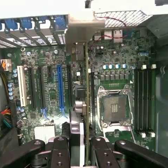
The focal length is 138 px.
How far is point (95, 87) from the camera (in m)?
0.300
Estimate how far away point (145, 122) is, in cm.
30.5
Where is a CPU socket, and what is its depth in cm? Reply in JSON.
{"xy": [114, 108], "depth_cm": 30.3}
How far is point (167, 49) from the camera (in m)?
0.253
